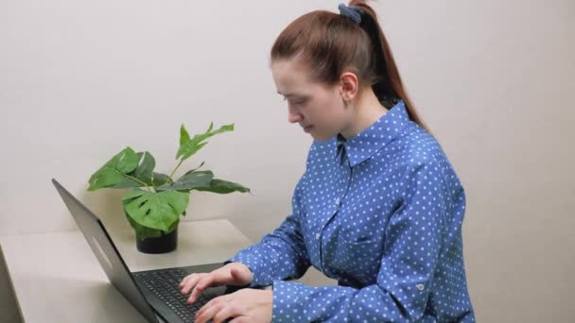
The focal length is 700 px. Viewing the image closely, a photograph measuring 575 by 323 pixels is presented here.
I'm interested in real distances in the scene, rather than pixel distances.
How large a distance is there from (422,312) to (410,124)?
0.37m

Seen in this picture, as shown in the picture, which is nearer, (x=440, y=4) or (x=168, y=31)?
(x=168, y=31)

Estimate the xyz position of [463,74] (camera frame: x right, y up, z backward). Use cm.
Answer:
(58, 29, -229)

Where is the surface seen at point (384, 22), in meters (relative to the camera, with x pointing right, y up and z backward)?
(0.30, 0.43, -2.13)

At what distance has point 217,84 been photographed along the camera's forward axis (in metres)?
1.95

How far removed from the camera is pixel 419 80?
7.32ft

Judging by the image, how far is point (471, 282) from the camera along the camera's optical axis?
2506 mm

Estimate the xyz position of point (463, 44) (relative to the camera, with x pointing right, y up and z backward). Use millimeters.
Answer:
(574, 380, -2271)

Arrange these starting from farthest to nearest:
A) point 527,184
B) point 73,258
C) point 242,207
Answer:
point 527,184
point 242,207
point 73,258

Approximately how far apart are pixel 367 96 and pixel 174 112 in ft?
2.40

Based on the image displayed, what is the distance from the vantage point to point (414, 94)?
2.24 m

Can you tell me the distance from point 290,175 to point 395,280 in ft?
3.11

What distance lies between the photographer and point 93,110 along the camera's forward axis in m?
1.84

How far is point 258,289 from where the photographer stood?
4.37 ft

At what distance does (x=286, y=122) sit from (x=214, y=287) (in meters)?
0.75

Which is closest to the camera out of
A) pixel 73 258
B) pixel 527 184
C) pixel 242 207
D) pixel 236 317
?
pixel 236 317

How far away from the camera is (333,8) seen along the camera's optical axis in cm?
205

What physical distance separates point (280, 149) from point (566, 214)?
47.0 inches

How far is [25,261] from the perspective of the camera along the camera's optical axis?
5.48 ft

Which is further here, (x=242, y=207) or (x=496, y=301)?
(x=496, y=301)

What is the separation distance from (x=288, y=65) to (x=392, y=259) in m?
0.40

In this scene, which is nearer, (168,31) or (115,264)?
(115,264)

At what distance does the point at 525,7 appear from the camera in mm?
2334
